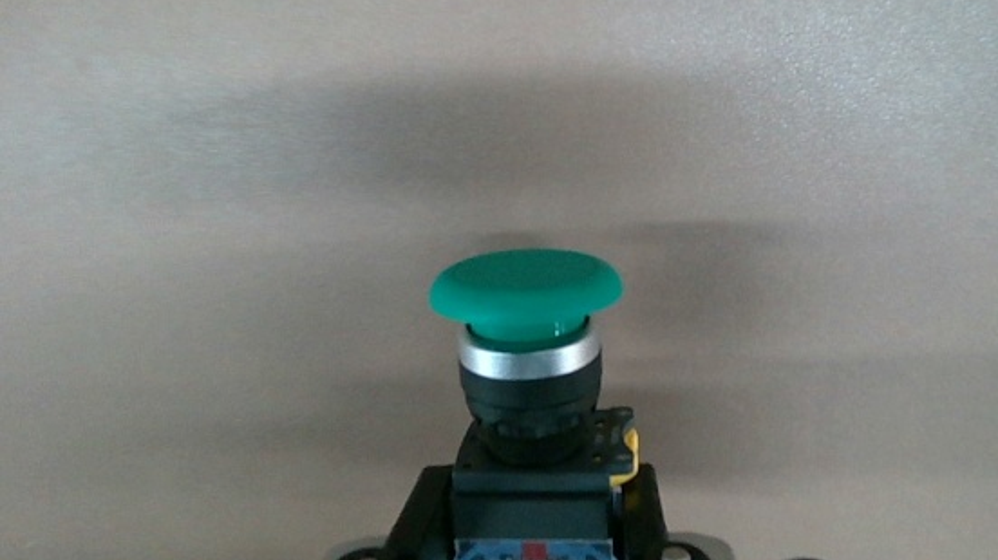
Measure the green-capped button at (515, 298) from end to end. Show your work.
Actual size ≈ 3.8 cm
Opposite edges: (431, 298), (617, 298)
Size in the image = 617 - 431 = 186 px
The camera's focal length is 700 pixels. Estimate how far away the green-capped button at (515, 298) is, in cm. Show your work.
Depth = focal length · actual size / size in the image = 700 · 3.8 / 186 = 14.3 cm
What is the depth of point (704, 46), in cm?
17.5
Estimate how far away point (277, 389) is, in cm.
21.4
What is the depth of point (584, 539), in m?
0.141
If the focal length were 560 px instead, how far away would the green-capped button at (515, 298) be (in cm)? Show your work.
Depth = focal length · actual size / size in the image = 560 · 3.8 / 186 = 11.4 cm
